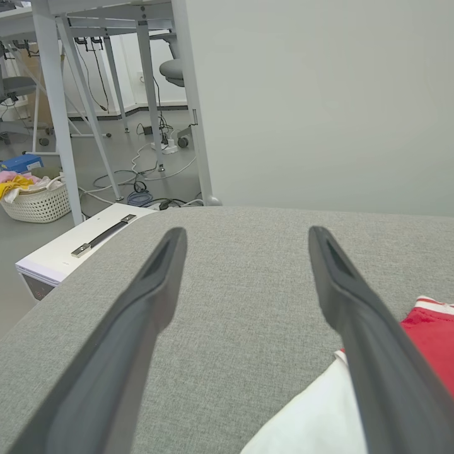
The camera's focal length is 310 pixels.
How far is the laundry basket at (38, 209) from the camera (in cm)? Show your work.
Actual size ≈ 12.7 cm
Endpoints: (32, 193), (44, 223)
Size in pixels = √((44 - 32)² + (223 - 193)²) = 32 px
Distance from the camera = focal length × actual size / size in pixels = 310 × 12.7 / 32 = 123.0 cm
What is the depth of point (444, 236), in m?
0.348
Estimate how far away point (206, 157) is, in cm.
71.9
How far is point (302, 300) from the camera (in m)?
0.278
